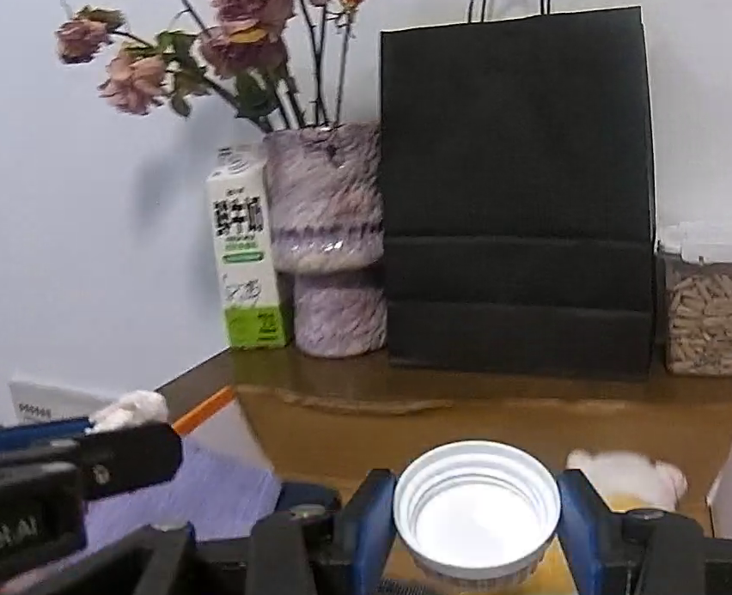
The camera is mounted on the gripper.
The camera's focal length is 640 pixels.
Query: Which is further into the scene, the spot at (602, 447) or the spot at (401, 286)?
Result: the spot at (401, 286)
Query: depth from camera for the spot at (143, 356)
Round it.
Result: 101 cm
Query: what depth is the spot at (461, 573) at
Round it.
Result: 12 cm
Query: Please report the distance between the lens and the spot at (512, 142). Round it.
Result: 54 cm
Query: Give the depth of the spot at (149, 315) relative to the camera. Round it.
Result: 98 cm
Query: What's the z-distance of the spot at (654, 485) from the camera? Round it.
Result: 29 cm
